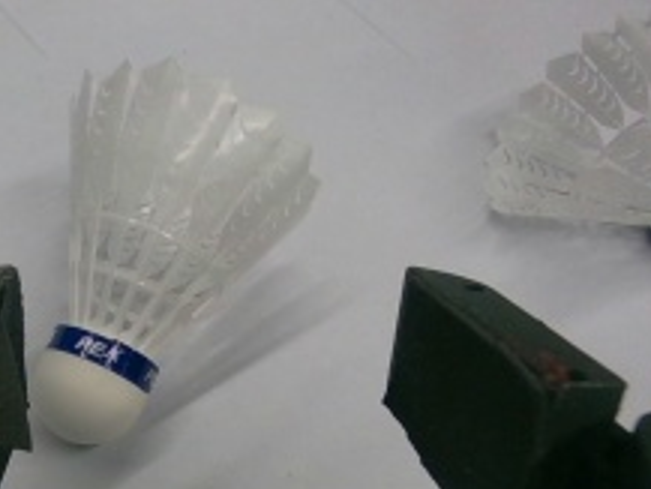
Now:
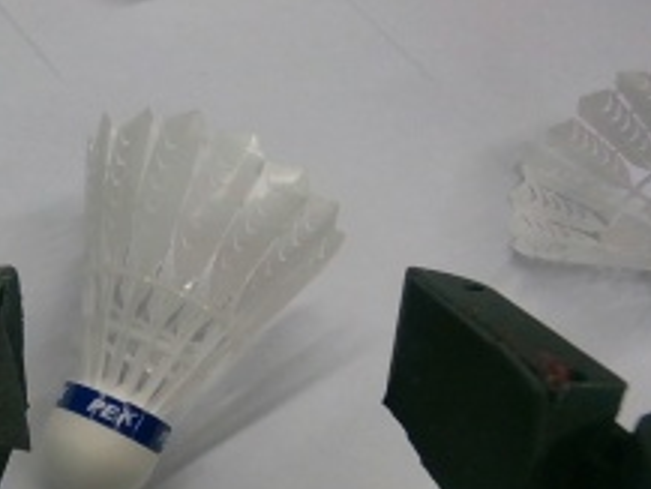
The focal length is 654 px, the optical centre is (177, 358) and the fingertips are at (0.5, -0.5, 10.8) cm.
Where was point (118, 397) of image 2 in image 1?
[105, 335]
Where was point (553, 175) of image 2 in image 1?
[526, 138]
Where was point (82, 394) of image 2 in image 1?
[71, 334]
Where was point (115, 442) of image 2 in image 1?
[105, 380]
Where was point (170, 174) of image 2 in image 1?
[148, 119]
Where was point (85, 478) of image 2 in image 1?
[77, 418]
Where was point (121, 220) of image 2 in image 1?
[103, 167]
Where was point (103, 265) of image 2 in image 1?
[87, 211]
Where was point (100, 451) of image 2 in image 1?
[90, 390]
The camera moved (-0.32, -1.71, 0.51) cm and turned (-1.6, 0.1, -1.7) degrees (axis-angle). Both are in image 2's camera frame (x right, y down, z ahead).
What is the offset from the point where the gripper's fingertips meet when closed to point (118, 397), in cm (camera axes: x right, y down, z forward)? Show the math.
In image 1: (105, 335)
Lens distortion: small
With the camera's turn undone = (105, 335) rotated by (1.6, -0.1, 1.7) degrees = (105, 315)
Disparity in y = 315 - 397 = -82 px
Pixels from centre = 315 - 358 = -43 px
Depth = (focal length * move down - pixels from centre * move ahead) / disparity = (654 * (-1.71) - (-43) * 0.51) / (-82) = (-1118.34 - (-21.93)) / (-82) = -1096.41 / (-82) = 13.4 cm
Right of the camera = (x - centre x) * depth / focal length = (118 - 177) * 13.4 / 654 = -1.2 cm
Down from the camera = (y - centre y) * depth / focal length = (397 - 358) * 13.4 / 654 = 0.8 cm
From the fingertips = (right, down, depth) - fingertips = (-1.2, 0.8, 13.4) - (0.5, -0.5, 10.8) = (-1.7, 1.3, 2.6) cm
Between the fingers? no
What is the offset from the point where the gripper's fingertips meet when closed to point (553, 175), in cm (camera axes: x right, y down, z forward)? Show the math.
In image 1: (526, 138)
Lens distortion: small
With the camera's turn undone = (526, 138) rotated by (1.6, -0.1, 1.7) degrees = (535, 128)
Disparity in y = 128 - 175 = -47 px
Pixels from centre = 128 - 358 = -230 px
Depth = (focal length * move down - pixels from centre * move ahead) / disparity = (654 * (-1.71) - (-230) * 0.51) / (-47) = (-1118.34 - (-117.3)) / (-47) = -1001.04 / (-47) = 21.3 cm
Right of the camera ≈ 12.4 cm
Down from the camera ≈ -6.0 cm
From the fingertips = (right, down, depth) - fingertips = (12.4, -6.0, 21.3) - (0.5, -0.5, 10.8) = (11.9, -5.5, 10.5) cm
Between the fingers? no
